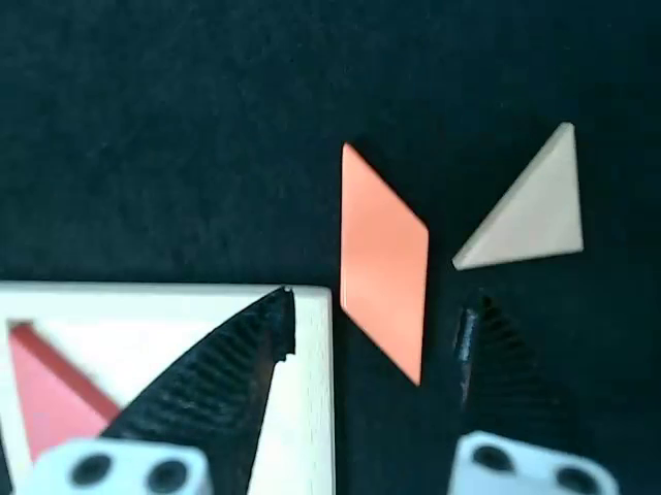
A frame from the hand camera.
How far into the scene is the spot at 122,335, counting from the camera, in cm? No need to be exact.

16 cm

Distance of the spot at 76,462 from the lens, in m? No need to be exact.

0.07 m

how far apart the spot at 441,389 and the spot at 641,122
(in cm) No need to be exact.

10 cm

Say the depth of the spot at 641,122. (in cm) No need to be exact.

13 cm

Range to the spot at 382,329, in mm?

145 mm

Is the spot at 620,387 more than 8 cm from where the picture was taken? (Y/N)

Y

